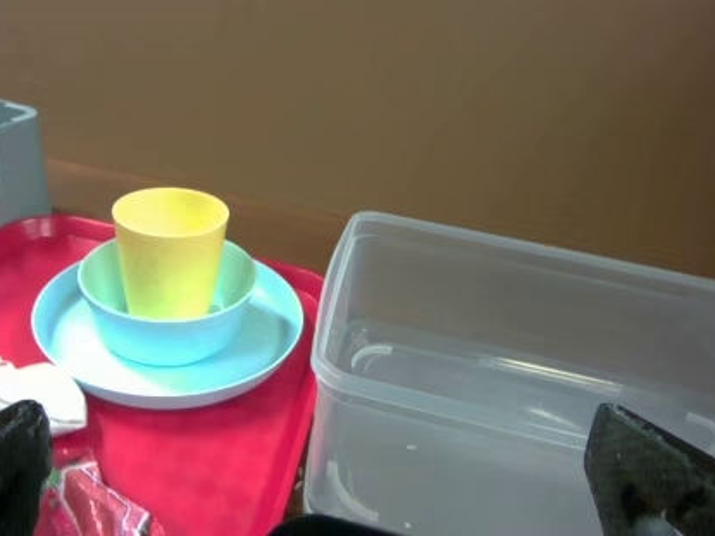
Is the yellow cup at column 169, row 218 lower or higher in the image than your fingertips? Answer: Higher
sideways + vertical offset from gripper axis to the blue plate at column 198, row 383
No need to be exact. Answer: 8 cm to the left, 16 cm down
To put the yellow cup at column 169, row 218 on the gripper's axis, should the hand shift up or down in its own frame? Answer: Down
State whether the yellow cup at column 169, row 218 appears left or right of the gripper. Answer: Left
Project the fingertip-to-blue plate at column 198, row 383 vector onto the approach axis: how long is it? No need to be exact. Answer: 20 cm
